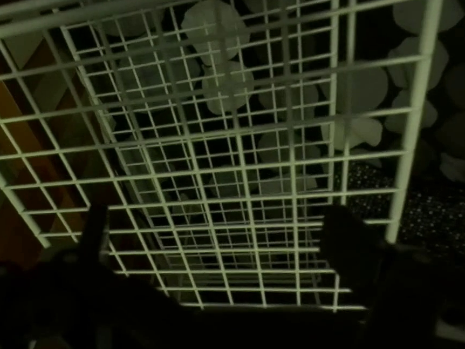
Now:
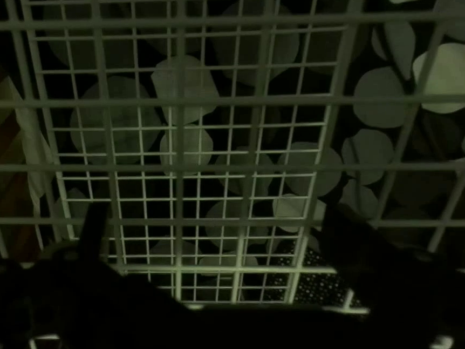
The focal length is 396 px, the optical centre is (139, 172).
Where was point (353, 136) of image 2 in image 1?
[397, 47]
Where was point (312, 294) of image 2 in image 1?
[371, 206]
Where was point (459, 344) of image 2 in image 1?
on the gripper
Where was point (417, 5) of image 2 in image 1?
out of view
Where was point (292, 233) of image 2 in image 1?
[345, 151]
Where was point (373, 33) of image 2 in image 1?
out of view
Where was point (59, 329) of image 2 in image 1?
on the gripper
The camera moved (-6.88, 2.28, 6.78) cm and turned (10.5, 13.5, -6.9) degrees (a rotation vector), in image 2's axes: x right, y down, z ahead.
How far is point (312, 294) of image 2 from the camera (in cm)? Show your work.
Match in image 1: (371, 206)
Lens distortion: small
Corrected for the turn = (371, 206) rotated by (-10.5, -13.5, 6.9) degrees = (256, 295)
Shift in x = 256 - 312 = -56 px
Pixels from centre = 256 - 139 = 117 px
Depth = (focal length · move right - pixels from centre · move ahead) / shift = (396 · (-6.88) - 117 · 6.78) / (-56) = (-2724.48 - 793.26) / (-56) = -3517.74 / (-56) = 62.8 cm
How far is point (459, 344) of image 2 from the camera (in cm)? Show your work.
Match in image 1: it moves with the camera, so can't triangulate
Estimated depth ≈ 11.5 cm
